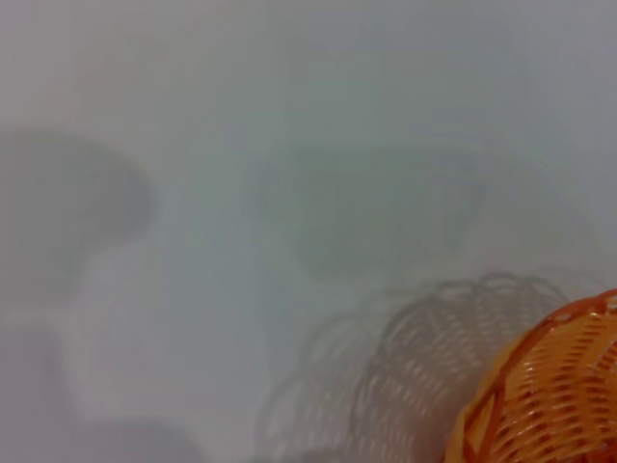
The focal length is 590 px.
Question: Is point (x=593, y=316) more distant from the camera than 6.8 inches?
Answer: Yep

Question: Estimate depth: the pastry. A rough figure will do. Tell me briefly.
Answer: I can't see the pastry here.

Question: Work out how far point (x=606, y=101) is from point (x=516, y=233). A rough figure will do. Tell me briefly.
Answer: Roughly 5 inches in a straight line.

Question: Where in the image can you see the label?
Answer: I don't see a label.

